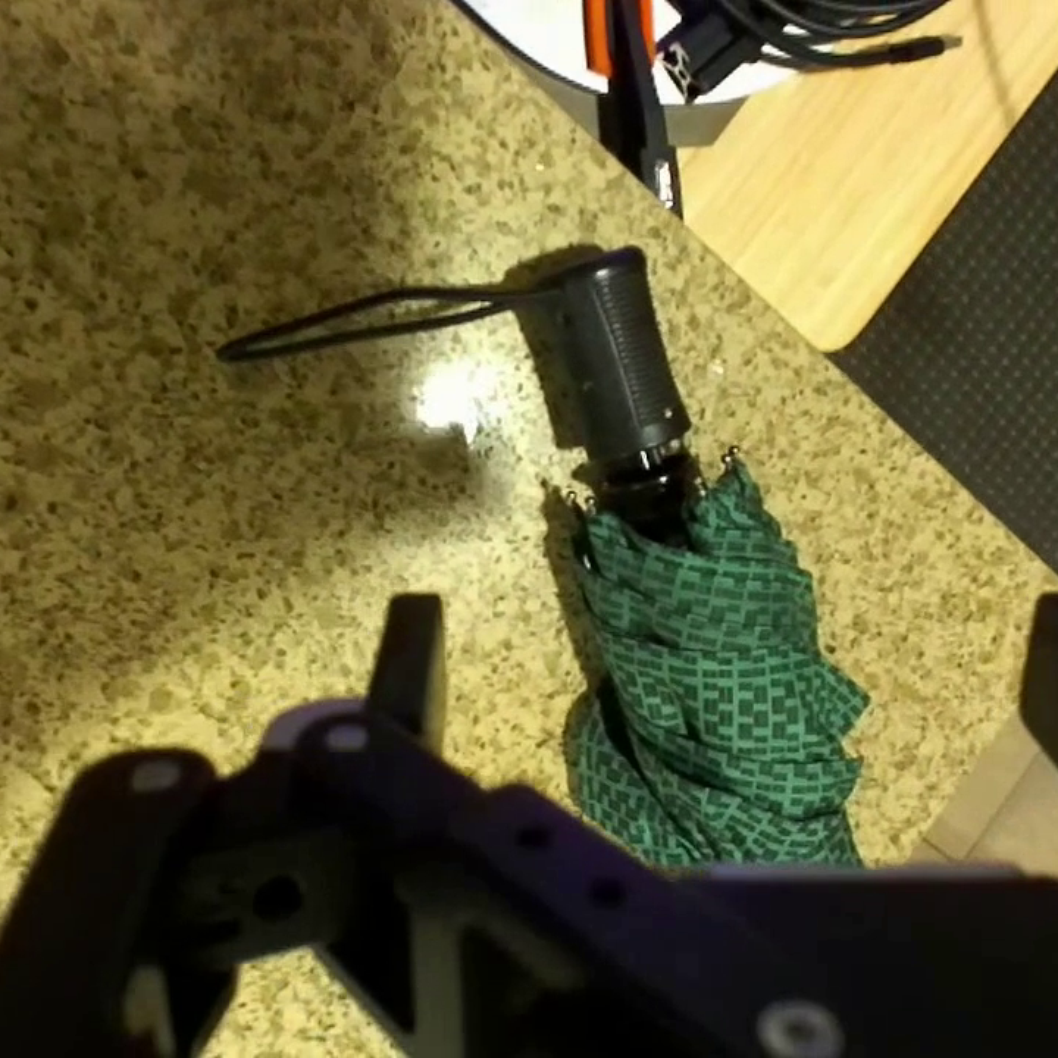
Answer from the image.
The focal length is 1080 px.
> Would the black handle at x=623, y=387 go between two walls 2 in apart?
Yes.
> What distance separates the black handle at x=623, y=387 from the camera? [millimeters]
313 mm or so.
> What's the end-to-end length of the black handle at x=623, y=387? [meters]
Probably 0.057 m.
